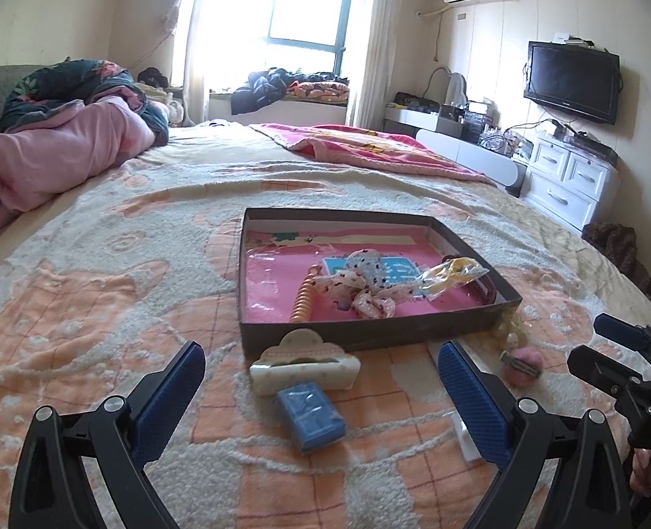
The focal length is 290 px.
| the dark shallow box at (367, 331) depth (from camera) | 22.4 cm |
| far object the blue box at (311, 417) vs the spotted scrunchie at (367, 282) | The spotted scrunchie |
| the pink pompom clip at (523, 363) distance to camera | 20.5 cm |
| distance camera to the yellow packet at (453, 272) | 31.7 cm |
| farther from lens, the spot at pixel (297, 416) or the spot at pixel (409, 31) | The spot at pixel (409, 31) |
| 3D distance between the dark shallow box at (367, 331) and the yellow packet at (453, 272) | 15.7 cm |
